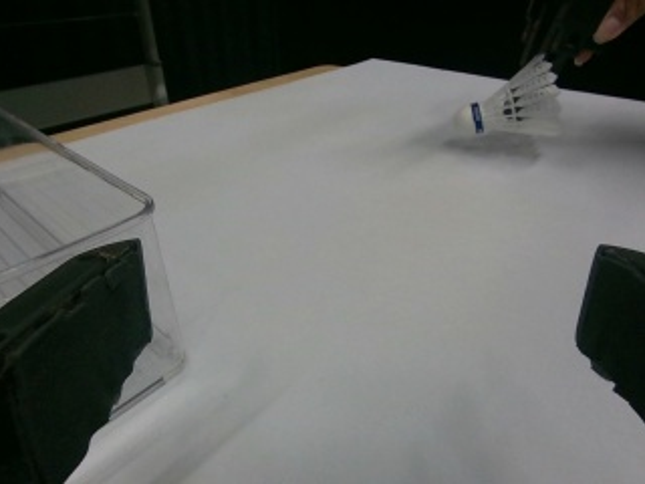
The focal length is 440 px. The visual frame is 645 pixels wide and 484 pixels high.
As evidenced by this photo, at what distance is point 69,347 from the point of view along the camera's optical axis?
6.5 cm

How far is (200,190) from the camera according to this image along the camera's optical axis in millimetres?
320

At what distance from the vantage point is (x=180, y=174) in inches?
13.48

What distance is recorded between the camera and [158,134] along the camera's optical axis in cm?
41.3

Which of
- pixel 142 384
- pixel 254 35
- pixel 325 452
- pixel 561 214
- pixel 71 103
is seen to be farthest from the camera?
pixel 254 35

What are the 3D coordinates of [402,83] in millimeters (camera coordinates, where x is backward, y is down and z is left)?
(-583, -212, -106)

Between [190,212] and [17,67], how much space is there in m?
1.526

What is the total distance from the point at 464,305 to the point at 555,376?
0.052 m

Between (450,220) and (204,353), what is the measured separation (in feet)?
0.592

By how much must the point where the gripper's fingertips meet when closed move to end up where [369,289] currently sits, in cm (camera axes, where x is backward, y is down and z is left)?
(-11.9, 1.9, -1.5)

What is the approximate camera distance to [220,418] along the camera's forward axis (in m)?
0.167

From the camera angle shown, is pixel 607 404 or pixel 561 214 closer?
pixel 607 404

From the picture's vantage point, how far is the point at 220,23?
1.581 metres

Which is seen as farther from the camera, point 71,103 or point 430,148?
point 71,103

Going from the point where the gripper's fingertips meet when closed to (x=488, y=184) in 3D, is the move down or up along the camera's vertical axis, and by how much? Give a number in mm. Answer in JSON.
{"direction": "up", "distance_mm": 51}

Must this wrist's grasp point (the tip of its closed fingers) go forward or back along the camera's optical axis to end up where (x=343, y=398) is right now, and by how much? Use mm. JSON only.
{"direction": "forward", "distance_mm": 63}

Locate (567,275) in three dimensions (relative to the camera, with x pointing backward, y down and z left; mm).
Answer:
(-243, 19, -137)

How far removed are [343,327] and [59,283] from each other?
151mm

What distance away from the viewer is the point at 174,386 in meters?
0.178

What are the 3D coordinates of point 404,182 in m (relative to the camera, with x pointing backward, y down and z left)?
(-0.338, -0.046, -0.063)

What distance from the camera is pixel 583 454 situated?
158mm

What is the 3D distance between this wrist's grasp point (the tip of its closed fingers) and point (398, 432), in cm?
8.5

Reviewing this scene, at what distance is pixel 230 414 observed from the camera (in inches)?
6.63

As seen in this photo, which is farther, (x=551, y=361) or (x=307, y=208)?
(x=307, y=208)

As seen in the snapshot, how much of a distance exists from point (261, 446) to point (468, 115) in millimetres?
308

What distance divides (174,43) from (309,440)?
5.514 ft

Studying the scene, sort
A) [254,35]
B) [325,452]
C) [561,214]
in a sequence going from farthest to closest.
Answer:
[254,35], [561,214], [325,452]
